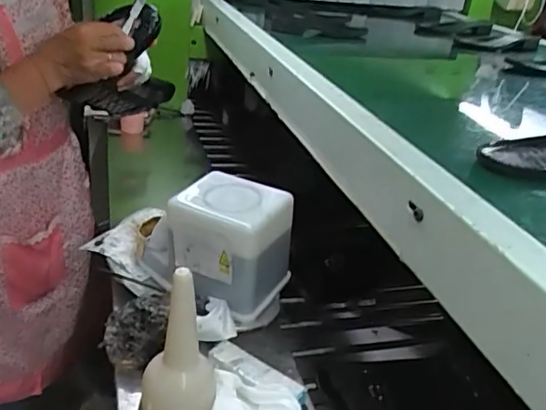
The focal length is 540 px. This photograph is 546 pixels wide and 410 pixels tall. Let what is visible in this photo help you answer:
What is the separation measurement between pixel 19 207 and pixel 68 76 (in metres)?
0.269

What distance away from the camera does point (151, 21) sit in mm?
849

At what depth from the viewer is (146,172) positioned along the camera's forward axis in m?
1.811

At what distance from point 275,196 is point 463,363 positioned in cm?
35.4

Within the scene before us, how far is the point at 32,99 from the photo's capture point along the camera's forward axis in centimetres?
82.2

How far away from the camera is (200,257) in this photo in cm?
77.2

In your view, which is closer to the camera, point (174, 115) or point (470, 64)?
point (174, 115)

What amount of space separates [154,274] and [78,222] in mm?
247

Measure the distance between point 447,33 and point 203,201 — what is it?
1.108 m

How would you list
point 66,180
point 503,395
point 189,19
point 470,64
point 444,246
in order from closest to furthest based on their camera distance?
point 444,246 < point 503,395 < point 66,180 < point 189,19 < point 470,64

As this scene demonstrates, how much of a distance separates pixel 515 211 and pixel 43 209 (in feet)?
2.476

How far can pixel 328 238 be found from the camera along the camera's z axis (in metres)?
0.930

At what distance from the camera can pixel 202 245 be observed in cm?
75.8

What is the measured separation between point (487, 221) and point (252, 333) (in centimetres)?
43.9

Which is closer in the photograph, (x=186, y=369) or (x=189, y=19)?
(x=186, y=369)

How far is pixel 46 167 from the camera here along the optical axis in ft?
3.010

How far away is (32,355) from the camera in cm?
103.2

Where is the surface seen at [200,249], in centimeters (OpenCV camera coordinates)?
(-10.5, 6.4, 76.6)

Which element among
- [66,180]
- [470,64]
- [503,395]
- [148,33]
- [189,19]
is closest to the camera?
[503,395]

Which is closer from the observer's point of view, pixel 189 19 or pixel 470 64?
pixel 189 19

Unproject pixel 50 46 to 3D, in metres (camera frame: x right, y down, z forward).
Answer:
(-0.300, -0.212, 0.722)

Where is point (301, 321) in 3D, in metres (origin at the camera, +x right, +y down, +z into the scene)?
(0.046, 0.191, 0.881)

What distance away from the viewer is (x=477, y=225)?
420 millimetres
